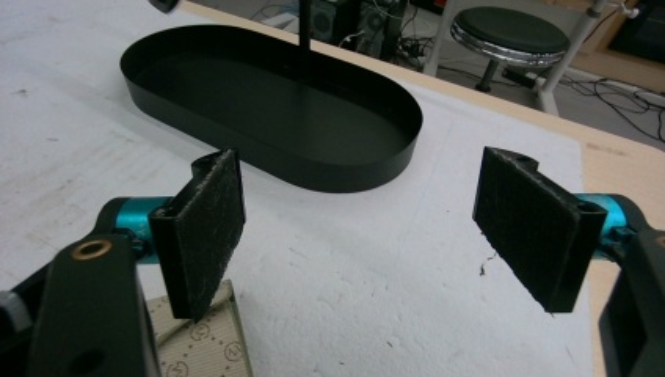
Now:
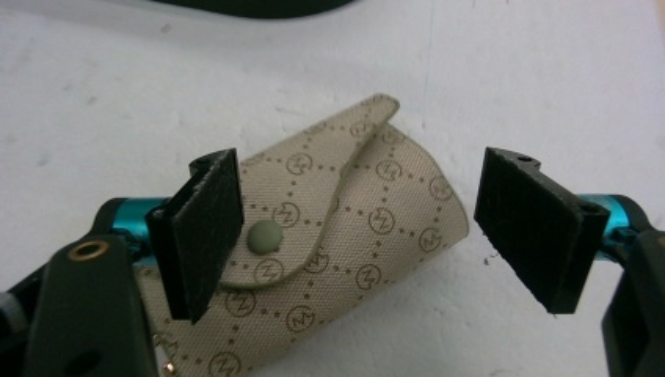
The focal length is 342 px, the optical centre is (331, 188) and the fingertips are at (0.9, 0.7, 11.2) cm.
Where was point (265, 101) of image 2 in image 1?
[284, 241]
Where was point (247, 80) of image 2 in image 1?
[277, 224]
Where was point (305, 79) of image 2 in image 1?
[315, 233]
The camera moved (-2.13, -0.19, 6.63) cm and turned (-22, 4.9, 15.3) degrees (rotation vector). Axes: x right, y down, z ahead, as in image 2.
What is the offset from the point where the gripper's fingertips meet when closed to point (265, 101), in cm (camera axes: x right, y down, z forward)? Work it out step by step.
Match in image 1: (284, 241)
Lens distortion: small
With the camera's turn undone = (284, 241) rotated by (22, -4.9, -15.3) degrees = (252, 124)
Parallax in y = 124 - 101 = 23 px
Pixels from centre = 124 - 188 = -64 px
Depth = (focal length * move down - pixels from centre * move ahead) / parallax = (342 * (-0.19) - (-64) * 6.63) / 23 = (-64.98 - (-424.32)) / 23 = 359.34 / 23 = 15.6 cm
Right of the camera = (x - centre x) * depth / focal length = (265 - 331) * 15.6 / 342 = -3.0 cm
Down from the camera = (y - centre y) * depth / focal length = (101 - 188) * 15.6 / 342 = -4.0 cm
Offset = (right, down, depth) - fingertips = (-3.0, -4.0, 15.6) - (0.9, 0.7, 11.2) = (-3.9, -4.7, 4.4) cm
Between the fingers? no
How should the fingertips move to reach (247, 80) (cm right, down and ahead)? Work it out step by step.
Match in image 1: (277, 224)
Lens distortion: small
With the camera's turn undone = (277, 224) rotated by (22, -4.9, -15.3) degrees = (239, 109)
Parallax in y = 109 - 80 = 29 px
Pixels from centre = 109 - 188 = -79 px
Depth = (focal length * move down - pixels from centre * move ahead) / parallax = (342 * (-0.19) - (-79) * 6.63) / 29 = (-64.98 - (-523.77)) / 29 = 458.79 / 29 = 15.8 cm
Right of the camera = (x - centre x) * depth / focal length = (247 - 331) * 15.8 / 342 = -3.9 cm
Down from the camera = (y - centre y) * depth / focal length = (80 - 188) * 15.8 / 342 = -5.0 cm
Offset = (right, down, depth) - fingertips = (-3.9, -5.0, 15.8) - (0.9, 0.7, 11.2) = (-4.8, -5.7, 4.6) cm
Between the fingers? no
